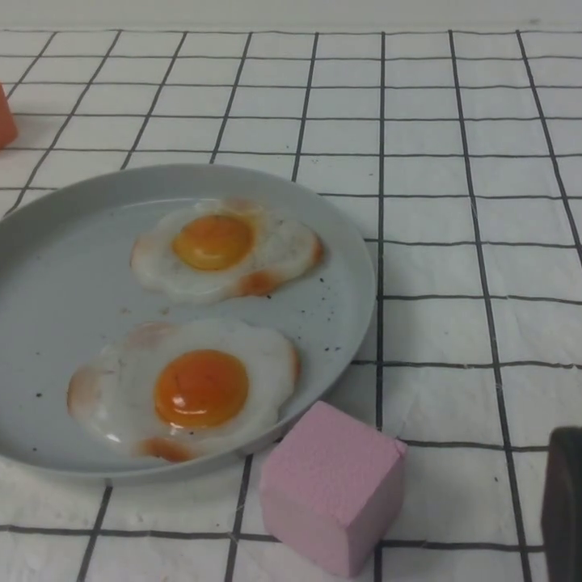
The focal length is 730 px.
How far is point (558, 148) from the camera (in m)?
0.416
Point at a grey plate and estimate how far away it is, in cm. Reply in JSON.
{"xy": [23, 308], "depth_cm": 32.6}
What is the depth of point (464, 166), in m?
0.404
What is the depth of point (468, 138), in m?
0.425
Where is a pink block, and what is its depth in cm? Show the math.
Pixel: (331, 484)
Edges: (294, 550), (368, 425)
Span in the image = √((368 - 294)² + (550 - 425)²) = 145 px
True span ≈ 4.7 cm
Depth = focal length × true span / span in the image = 730 × 4.7 / 145 = 23.7 cm
